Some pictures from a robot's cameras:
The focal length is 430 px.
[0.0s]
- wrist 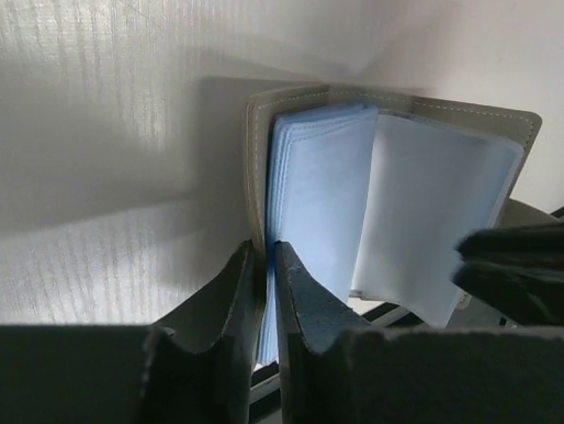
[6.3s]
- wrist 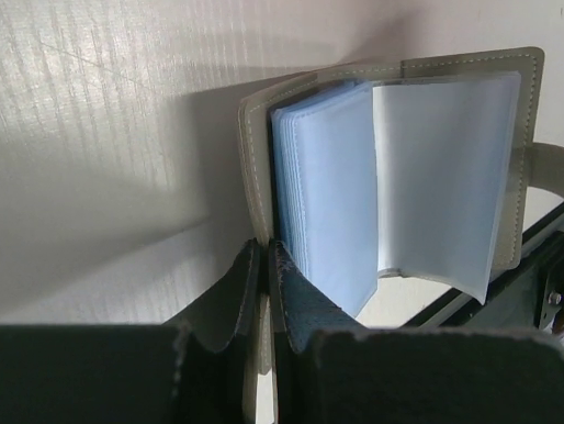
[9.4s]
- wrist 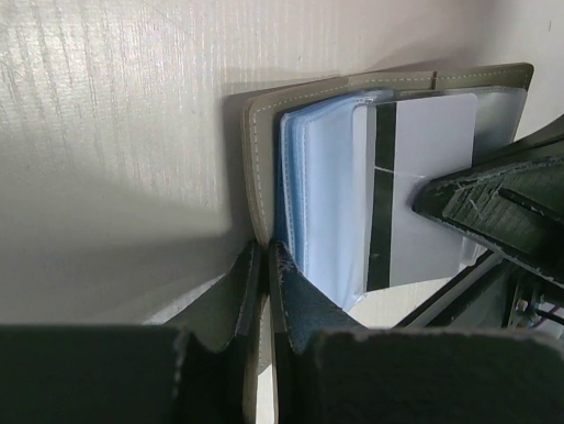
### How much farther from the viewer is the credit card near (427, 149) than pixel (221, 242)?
3 cm

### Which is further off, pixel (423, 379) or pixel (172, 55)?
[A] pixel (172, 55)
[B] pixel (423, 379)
A

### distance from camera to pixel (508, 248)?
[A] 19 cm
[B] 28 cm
A

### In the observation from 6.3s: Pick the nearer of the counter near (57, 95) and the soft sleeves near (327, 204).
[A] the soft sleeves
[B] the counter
B

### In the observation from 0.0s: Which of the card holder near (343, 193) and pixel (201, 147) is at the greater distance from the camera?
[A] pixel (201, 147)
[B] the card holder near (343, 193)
B

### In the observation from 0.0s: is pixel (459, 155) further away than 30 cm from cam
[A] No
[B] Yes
A

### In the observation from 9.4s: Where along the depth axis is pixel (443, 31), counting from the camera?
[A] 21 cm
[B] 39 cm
A

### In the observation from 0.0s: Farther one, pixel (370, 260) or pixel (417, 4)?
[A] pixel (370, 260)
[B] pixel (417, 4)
A

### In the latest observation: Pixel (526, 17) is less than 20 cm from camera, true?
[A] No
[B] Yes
A

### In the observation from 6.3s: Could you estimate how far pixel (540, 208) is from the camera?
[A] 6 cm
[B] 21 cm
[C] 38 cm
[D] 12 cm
C

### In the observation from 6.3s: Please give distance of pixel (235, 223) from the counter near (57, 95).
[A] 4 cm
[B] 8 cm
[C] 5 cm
B

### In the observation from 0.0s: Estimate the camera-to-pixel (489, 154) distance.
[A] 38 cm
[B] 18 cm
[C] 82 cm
B

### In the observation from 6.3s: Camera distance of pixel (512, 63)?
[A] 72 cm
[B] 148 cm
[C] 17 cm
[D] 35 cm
C

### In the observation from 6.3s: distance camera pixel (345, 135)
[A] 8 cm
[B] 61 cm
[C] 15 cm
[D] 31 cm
C

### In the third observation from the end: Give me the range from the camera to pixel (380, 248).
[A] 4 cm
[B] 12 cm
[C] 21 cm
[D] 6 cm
C

